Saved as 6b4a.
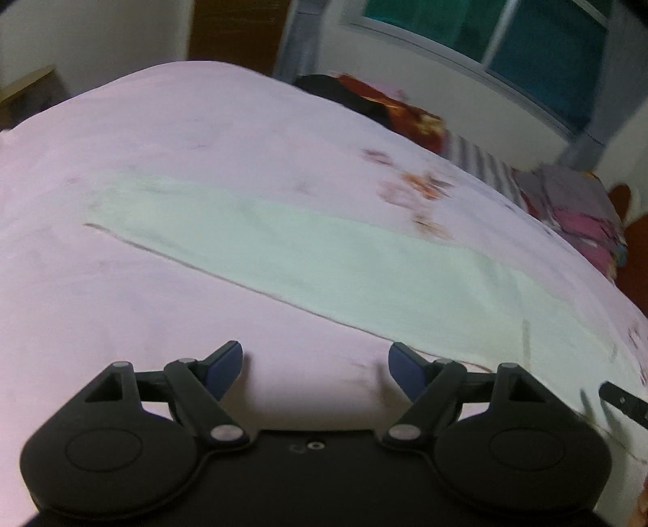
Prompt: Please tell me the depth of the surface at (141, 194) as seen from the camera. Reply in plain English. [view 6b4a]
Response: 21.2 centimetres.

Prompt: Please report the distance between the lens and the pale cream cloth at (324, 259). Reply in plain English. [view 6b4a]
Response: Depth: 21.8 centimetres.

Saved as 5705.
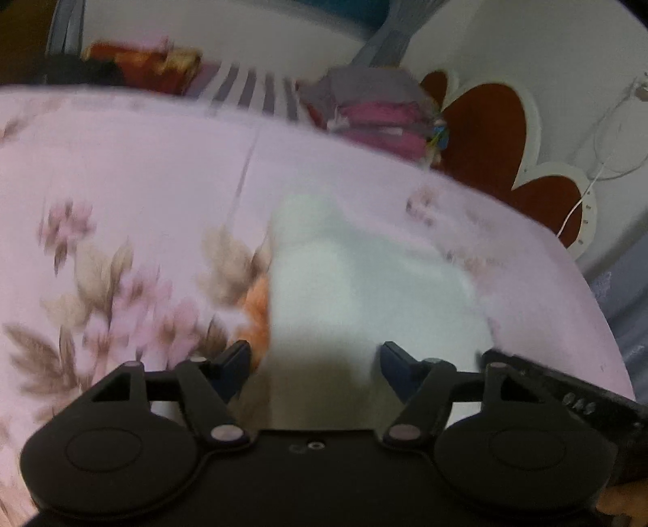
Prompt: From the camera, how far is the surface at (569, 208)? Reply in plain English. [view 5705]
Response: About 69.1 centimetres from the camera.

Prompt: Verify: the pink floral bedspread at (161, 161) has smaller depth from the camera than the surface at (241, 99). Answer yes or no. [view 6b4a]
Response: Yes.

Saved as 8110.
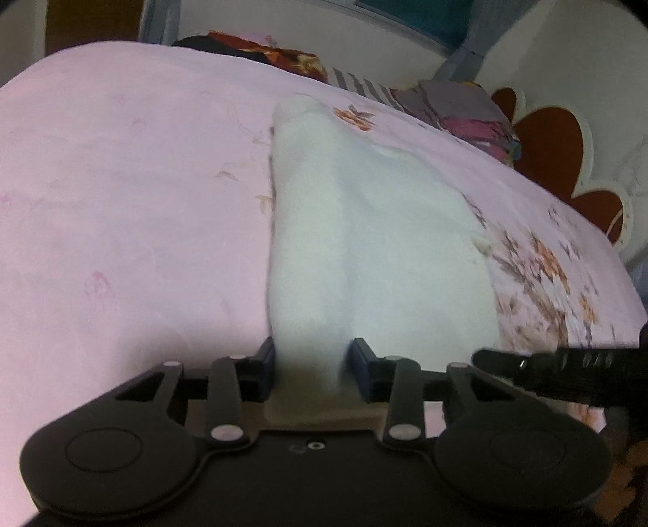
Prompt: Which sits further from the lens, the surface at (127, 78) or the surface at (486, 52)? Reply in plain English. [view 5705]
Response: The surface at (486, 52) is the farther one.

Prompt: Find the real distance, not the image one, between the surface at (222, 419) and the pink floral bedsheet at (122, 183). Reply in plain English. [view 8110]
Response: It comes to 19.2 centimetres.

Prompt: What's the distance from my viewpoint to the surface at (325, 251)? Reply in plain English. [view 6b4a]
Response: Looks like 22.4 centimetres.

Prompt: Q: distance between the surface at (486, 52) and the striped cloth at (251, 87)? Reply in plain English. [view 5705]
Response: It comes to 123.4 centimetres.

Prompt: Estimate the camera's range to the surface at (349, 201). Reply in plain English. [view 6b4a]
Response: The surface at (349, 201) sits about 27.1 centimetres away.

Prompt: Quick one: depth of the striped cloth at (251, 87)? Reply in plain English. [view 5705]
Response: Depth: 113.5 centimetres.

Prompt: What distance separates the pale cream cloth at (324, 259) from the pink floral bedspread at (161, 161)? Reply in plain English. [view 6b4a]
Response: roughly 17.9 centimetres

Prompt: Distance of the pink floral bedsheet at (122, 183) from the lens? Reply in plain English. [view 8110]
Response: It's about 17.9 centimetres away.

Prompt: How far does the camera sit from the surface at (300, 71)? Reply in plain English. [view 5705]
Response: The depth is 141.0 centimetres.

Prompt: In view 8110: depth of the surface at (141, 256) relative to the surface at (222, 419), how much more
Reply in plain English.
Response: Depth difference is 9.1 centimetres.

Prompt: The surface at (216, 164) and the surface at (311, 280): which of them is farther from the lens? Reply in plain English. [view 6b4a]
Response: The surface at (216, 164) is deeper.

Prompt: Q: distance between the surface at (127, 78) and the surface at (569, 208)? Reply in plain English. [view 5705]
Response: approx 147.5 centimetres

